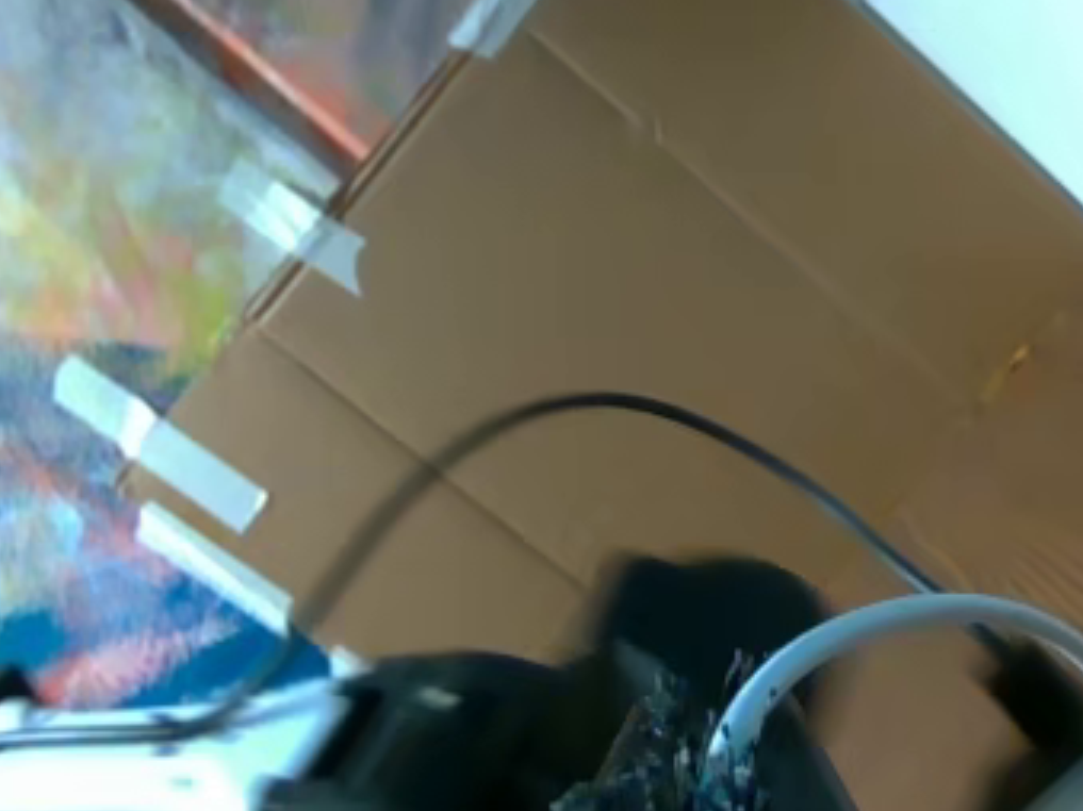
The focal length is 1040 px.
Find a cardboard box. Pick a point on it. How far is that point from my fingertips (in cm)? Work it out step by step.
Where the fingertips would meet: at (690, 777), depth ≈ 9.5 cm
Cardboard box: at (691, 209), depth ≈ 98.9 cm
Forward = object depth − fingertip depth = 98.9 − 9.5 = 89.4 cm
Right of the fingertips ≈ -0.1 cm
Down from the fingertips ≈ -21.3 cm
Total distance = √(forward² + right² + down²) = √(89.4² + (-0.1)² + (-21.3)²) = 91.9 cm
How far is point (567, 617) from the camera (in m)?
1.036
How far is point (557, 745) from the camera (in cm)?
28.1
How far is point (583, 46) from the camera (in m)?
0.965
